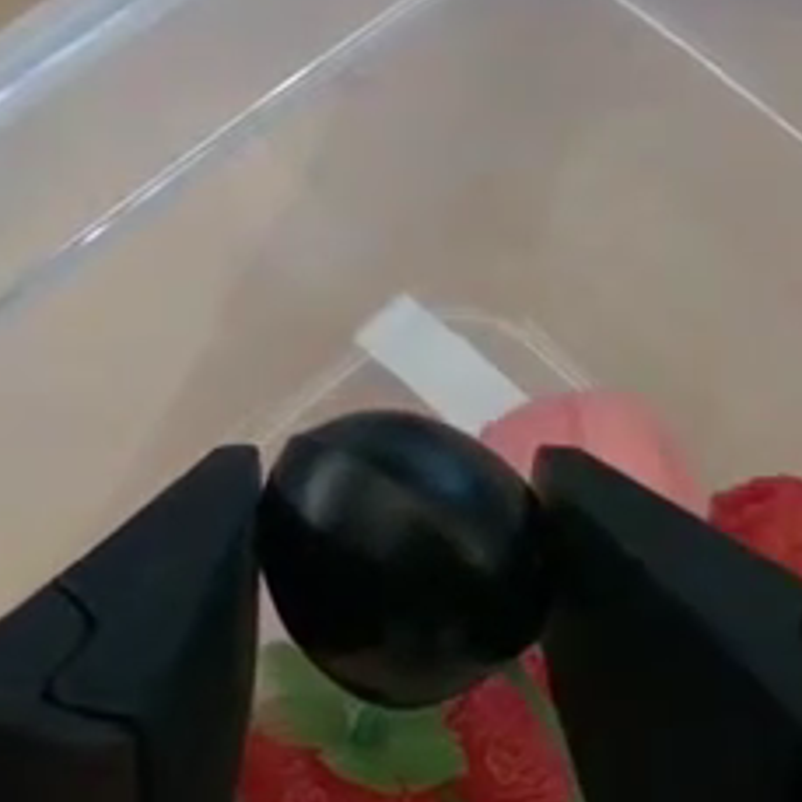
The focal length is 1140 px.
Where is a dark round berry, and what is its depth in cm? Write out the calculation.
Location: (404, 537)
Endpoints: (402, 411), (402, 705)
Size in pixels = 705 - 411 = 294 px
Real size ≈ 2.4 cm
Distance from the camera = focal length · real size / size in pixels = 1140 · 2.4 / 294 = 9.3 cm
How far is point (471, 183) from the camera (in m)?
0.23
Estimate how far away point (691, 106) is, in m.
0.22
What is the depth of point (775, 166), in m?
0.22
